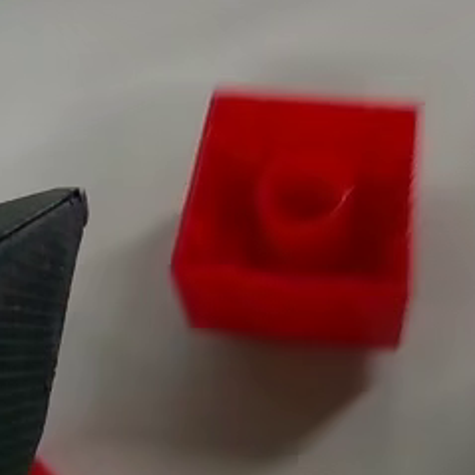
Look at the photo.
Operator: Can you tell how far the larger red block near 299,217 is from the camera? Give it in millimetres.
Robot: Around 119 millimetres.
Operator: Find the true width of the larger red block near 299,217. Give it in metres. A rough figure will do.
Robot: Something like 0.03 metres.
